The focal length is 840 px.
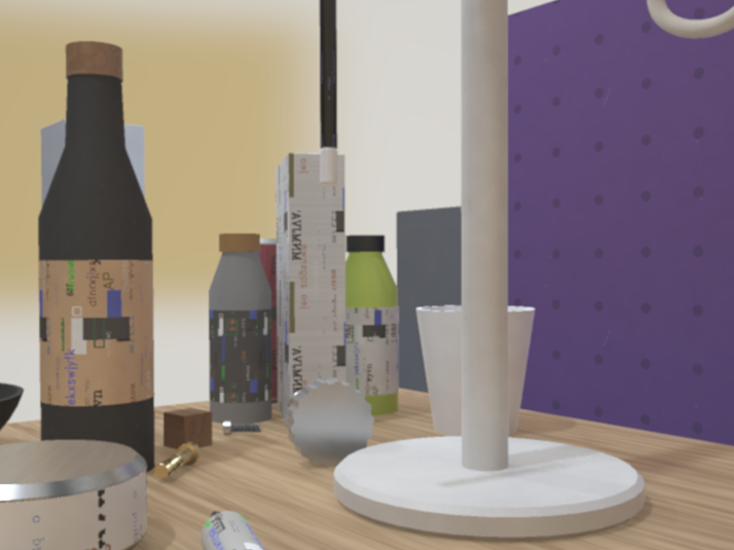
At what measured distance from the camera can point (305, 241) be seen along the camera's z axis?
22.32 inches

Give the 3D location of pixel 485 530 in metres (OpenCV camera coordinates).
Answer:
(0.047, 0.102, 0.334)

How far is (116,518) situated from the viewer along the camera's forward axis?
0.310 metres

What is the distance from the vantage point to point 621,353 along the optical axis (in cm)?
75.4

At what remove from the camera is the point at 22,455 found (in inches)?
13.26

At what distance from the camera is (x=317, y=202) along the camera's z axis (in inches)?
22.37

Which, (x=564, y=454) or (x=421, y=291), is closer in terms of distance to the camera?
(x=564, y=454)

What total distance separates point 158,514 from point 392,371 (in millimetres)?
282

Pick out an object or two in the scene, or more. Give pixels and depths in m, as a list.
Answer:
- bolt (178, 461): 0.443 m
- bottle (240, 333): 0.588 m
- cube (187, 428): 0.505 m

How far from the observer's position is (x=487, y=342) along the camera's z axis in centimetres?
39.5

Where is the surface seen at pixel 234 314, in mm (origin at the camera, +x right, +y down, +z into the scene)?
(-93, 28, 588)

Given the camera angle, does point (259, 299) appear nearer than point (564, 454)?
No

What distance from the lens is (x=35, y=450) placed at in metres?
0.346

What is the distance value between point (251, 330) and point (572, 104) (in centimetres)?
39.7

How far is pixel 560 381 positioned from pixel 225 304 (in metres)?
0.370

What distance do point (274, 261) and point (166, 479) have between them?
266mm

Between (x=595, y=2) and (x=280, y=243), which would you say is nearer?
(x=280, y=243)

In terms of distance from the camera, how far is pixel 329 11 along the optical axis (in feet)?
1.099
